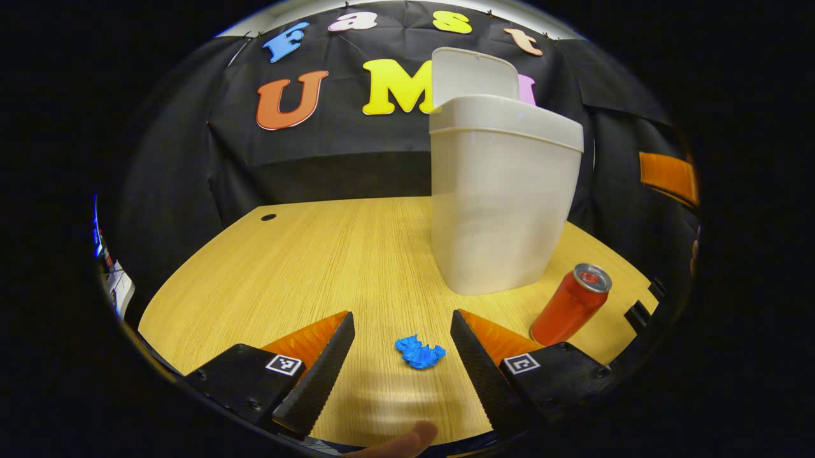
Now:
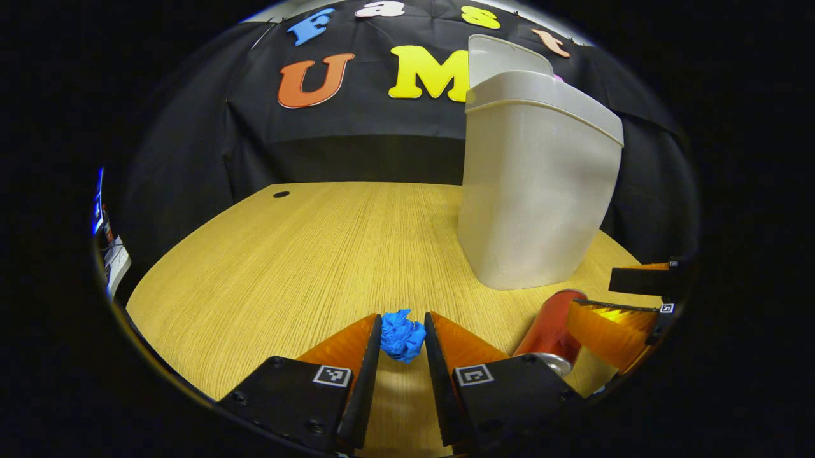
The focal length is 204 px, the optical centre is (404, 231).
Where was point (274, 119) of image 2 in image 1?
[254, 141]
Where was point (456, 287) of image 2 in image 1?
[429, 295]
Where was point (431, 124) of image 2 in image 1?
[405, 139]
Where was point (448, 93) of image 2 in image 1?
[420, 106]
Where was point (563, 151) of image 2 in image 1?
[513, 171]
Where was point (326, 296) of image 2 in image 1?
[318, 310]
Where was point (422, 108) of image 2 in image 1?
[396, 123]
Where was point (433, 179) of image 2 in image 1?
[410, 193]
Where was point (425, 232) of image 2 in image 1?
[403, 246]
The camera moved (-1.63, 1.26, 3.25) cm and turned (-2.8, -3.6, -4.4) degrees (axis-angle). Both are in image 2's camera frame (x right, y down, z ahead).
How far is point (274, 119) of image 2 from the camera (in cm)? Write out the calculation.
In image 1: (254, 141)
Lens distortion: too large to triangulate
Depth ≈ 46.7 cm
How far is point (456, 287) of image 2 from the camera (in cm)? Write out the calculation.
In image 1: (429, 295)
Lens distortion: too large to triangulate
Depth ≈ 23.8 cm
